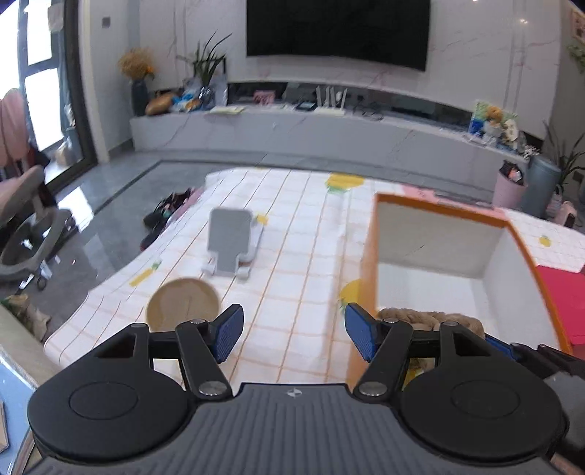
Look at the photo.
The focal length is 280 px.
Prompt: How far would I have to move to get from the round brown cup at (183, 307) to the grey phone stand at (230, 241) in a straight line in inches? Use a full sentence.
Response: From the round brown cup at (183, 307) to the grey phone stand at (230, 241) it is 5.4 in.

Prompt: Planning a pinch grasp on the grey phone stand at (230, 241): how wide is it in inches? Use a full sentence.
Response: The true width of the grey phone stand at (230, 241) is 3.0 in.

Prompt: Report the depth value at the grey phone stand at (230, 241). Use inches. Use a full sentence.
Response: Looking through the camera, the grey phone stand at (230, 241) is about 14.3 in away.

Prompt: please estimate depth for the round brown cup at (183, 307)
Use inches. Use a full sentence.
Response: The distance from the camera to the round brown cup at (183, 307) is 9.7 in.

